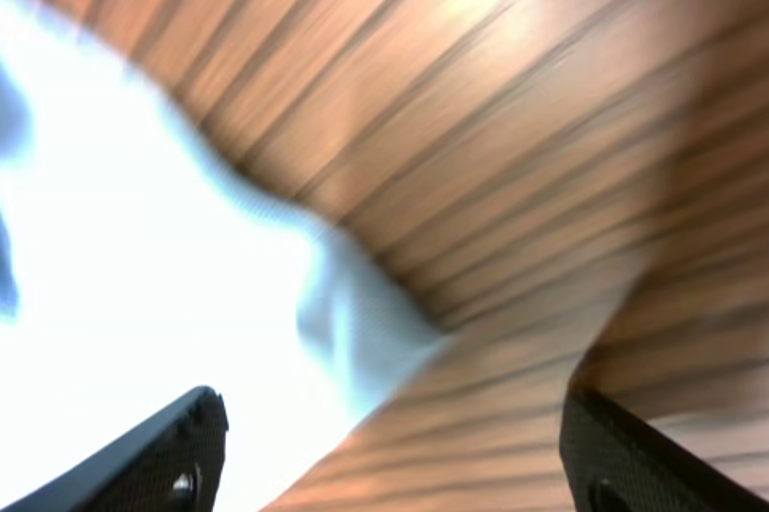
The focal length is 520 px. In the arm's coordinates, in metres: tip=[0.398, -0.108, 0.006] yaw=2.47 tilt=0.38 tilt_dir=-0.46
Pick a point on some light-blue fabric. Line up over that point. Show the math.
Light-blue fabric: pixel (148, 283)
Spot straight below the gripper: (418, 360)
Gap right in the picture ≈ -0.071 m
Gap up in the picture ≈ 0.001 m
Picture right, in the arm's axes = (cos(yaw), sin(yaw)) = (cos(2.47), sin(2.47)) = (-0.783, 0.622)
Picture up, in the arm's axes = (-sin(yaw), cos(yaw)) = (-0.622, -0.783)
Move = gap right × picture right + gap up × picture up = -0.071 × (-0.783, 0.622) + 0.001 × (-0.622, -0.783) = (0.055, -0.045) m
Target = tip + move = (0.398, -0.108) + (0.055, -0.045) = (0.453, -0.153) m
Length of the move = √(0.055² + (-0.045)²) = 0.071 m
Already lined up (within 0.02 m)? 0.071 ≥ 0.02, so no
